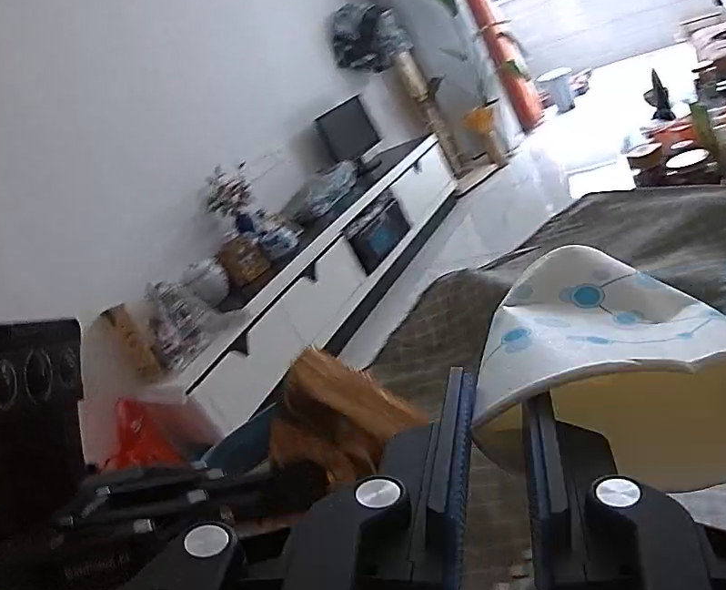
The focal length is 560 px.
Query: Distance from camera to pixel (197, 255): does it exceed 4.4 metres? Write 1 for yes and 0 for no.
Result: 0
Query: Distance from camera to pixel (416, 255): does it exceed 1.1 metres? Write 1 for yes and 0 for no.
Result: 1
Query: Distance from camera to pixel (237, 333): does it exceed 3 metres? Write 1 for yes and 0 for no.
Result: 0
Query: Distance from camera to pixel (489, 228): does it exceed 2 metres? Write 1 for yes and 0 for no.
Result: 1
Query: Distance from camera to pixel (38, 315): does it exceed 3 metres? Write 1 for yes and 0 for no.
Result: 0
Query: Distance from camera to pixel (43, 377): does it exceed 0.3 metres? Write 1 for yes and 0 for no.
Result: 0
Query: How far into the scene is pixel (183, 301), counting from the camera in metres? Just the number.
Result: 1.97
